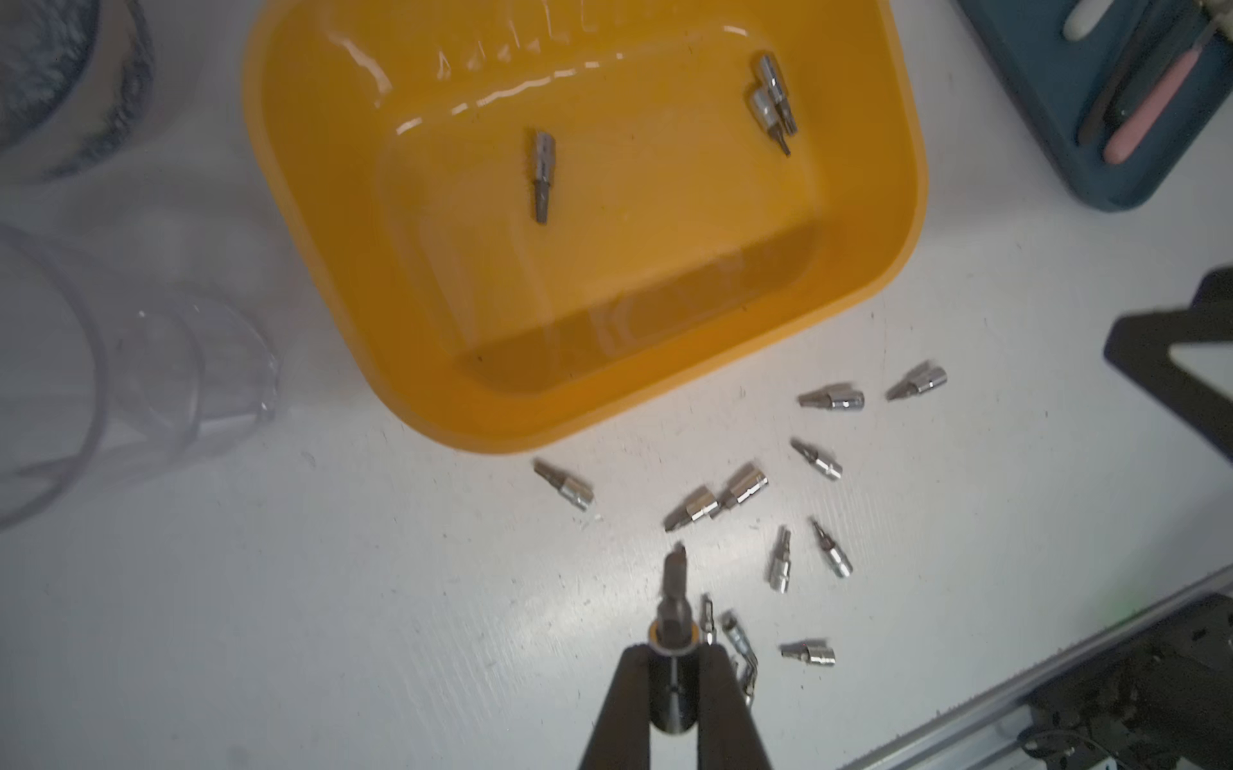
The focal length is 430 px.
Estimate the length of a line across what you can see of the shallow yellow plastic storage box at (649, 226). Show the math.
Physical size ≈ 25.6 cm
Endpoints: (289, 226), (920, 226)
Apparent size = 920 − 289 = 631 px
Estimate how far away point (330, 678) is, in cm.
22.1
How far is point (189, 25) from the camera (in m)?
0.186
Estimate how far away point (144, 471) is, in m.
0.196
